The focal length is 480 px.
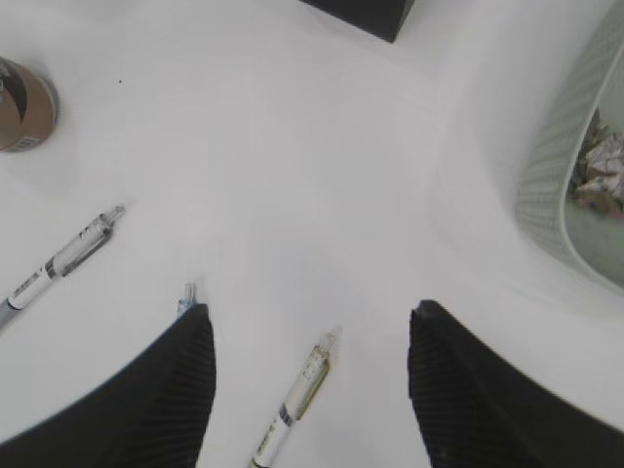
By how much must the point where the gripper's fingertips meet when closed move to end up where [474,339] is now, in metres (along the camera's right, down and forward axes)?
(0.033, -0.001, -0.025)

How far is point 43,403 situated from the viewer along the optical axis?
0.325m

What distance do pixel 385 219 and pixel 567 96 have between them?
0.125m

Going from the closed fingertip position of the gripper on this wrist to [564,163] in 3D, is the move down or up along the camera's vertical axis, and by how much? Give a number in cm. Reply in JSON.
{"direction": "up", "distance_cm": 4.9}

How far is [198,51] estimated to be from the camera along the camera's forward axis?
315 millimetres

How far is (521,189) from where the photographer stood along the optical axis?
0.966 feet

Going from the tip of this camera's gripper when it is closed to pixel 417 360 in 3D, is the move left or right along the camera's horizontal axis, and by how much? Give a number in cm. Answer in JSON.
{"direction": "right", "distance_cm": 2.5}

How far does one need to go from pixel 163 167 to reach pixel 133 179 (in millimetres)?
22

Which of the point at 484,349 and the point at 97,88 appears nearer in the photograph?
the point at 484,349

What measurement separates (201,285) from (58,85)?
163 mm

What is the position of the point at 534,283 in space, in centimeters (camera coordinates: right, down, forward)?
(13.9, 4.2, 30.3)

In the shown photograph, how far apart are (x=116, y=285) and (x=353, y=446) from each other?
18.8cm

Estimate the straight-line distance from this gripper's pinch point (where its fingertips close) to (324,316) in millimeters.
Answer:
195

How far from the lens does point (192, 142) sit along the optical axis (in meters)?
0.315

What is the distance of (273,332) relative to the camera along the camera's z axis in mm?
314

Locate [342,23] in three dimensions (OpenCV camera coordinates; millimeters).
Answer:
(18, -123, 309)

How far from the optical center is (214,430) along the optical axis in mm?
317

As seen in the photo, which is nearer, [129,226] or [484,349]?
[484,349]

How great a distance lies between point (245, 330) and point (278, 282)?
38 millimetres

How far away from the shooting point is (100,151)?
1.045 feet

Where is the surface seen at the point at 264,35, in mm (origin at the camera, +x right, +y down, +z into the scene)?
(-32, -117, 312)

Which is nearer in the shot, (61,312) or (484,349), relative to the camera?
(484,349)

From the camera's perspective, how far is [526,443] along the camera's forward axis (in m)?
0.064

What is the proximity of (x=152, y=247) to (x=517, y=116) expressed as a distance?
0.817 feet

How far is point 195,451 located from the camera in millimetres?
103
